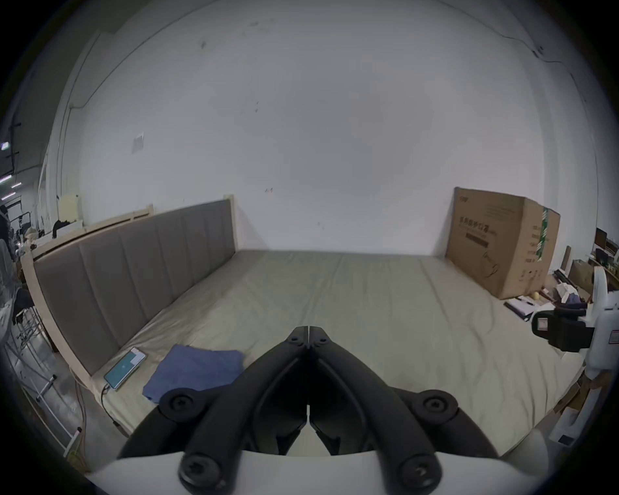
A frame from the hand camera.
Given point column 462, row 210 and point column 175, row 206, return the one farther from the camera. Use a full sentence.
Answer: Of point column 462, row 210 and point column 175, row 206, the camera is farther from point column 175, row 206.
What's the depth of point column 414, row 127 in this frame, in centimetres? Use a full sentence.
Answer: The range from the camera to point column 414, row 127 is 89.3 centimeters.
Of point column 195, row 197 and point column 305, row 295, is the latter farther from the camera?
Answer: No
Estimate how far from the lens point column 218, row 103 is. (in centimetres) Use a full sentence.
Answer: Measured from the camera, point column 218, row 103 is 94.2 centimeters away.
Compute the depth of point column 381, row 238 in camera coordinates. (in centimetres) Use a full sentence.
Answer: From the lens, point column 381, row 238 is about 115.0 centimeters away.
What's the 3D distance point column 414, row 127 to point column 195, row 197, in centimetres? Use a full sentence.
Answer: distance from point column 414, row 127 to point column 195, row 197 is roughly 158.5 centimeters
